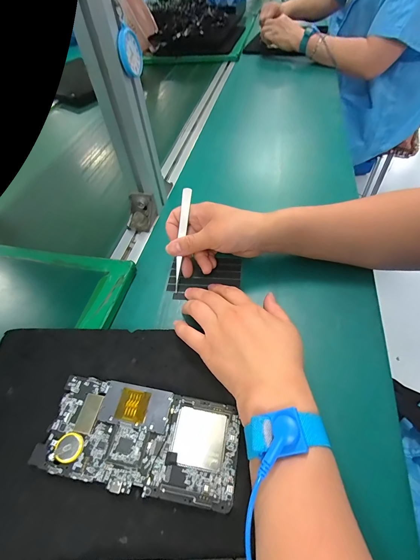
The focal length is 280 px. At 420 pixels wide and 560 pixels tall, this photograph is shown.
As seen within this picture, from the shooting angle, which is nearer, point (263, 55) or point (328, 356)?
point (328, 356)

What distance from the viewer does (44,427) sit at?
0.229 metres

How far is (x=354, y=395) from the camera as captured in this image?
26.4 centimetres

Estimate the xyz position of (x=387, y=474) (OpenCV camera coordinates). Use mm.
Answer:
(142, 156, 224)

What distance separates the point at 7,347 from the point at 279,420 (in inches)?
9.95

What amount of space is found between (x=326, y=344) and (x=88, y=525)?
260mm

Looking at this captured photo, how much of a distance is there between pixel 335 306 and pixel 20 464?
32.9 cm

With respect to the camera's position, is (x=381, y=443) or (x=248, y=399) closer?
(x=248, y=399)

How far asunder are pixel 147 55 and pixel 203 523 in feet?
3.945

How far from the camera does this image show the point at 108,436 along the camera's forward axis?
0.227 meters

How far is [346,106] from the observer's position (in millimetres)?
869

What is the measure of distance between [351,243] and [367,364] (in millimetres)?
132

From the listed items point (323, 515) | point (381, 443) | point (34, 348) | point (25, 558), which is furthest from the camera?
point (34, 348)

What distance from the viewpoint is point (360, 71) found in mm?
791

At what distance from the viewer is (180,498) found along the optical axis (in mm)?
205

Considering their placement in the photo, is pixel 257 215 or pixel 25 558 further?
pixel 257 215

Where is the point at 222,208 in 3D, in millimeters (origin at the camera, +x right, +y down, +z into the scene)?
(15, -81, 318)

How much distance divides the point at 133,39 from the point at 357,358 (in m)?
0.408

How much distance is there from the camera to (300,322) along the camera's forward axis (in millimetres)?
325

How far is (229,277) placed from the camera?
1.154 feet

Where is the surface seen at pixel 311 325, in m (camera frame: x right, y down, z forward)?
(0.116, 0.052, 0.320)

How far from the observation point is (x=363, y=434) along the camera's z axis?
242mm

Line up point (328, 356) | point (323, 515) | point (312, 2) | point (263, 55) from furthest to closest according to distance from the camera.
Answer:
point (312, 2), point (263, 55), point (328, 356), point (323, 515)
